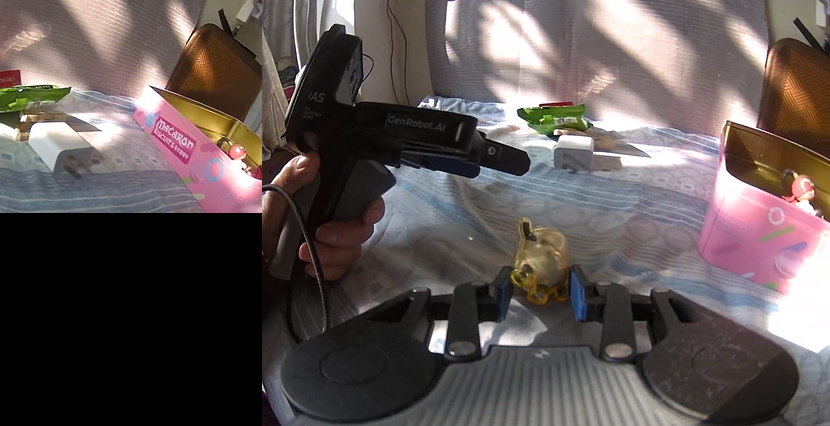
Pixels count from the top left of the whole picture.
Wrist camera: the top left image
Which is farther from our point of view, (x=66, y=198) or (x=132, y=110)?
(x=132, y=110)

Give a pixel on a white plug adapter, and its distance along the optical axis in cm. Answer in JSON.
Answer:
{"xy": [64, 141], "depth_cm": 23.8}

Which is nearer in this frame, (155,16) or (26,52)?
(26,52)

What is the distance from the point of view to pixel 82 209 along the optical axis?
0.641ft

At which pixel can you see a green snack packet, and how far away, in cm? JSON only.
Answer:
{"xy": [13, 99], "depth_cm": 22.3}

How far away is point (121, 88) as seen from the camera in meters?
0.51

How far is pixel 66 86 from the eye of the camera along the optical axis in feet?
1.47

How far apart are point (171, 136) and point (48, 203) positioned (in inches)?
9.33

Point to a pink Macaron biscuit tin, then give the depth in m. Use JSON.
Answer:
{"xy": [216, 162], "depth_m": 0.288}

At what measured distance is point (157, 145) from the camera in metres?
0.41

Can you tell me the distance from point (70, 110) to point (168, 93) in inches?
9.05

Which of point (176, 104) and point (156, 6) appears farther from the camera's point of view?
point (176, 104)

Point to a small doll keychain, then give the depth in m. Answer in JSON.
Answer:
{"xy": [236, 152], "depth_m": 0.382}

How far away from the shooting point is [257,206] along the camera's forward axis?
27.3 cm

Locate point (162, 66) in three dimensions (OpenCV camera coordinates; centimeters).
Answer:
(6.8, -8.6, 52.6)

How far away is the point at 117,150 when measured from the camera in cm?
33.1

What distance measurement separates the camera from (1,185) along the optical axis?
0.18 m

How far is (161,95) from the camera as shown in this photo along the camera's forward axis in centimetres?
52.8

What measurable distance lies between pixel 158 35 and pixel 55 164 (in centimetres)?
35.7

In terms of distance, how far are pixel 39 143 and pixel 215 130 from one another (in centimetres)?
50.2

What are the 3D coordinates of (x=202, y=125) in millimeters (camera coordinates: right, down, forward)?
(180, 42, 607)

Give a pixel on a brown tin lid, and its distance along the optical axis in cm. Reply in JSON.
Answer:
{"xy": [214, 65], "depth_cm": 56.8}
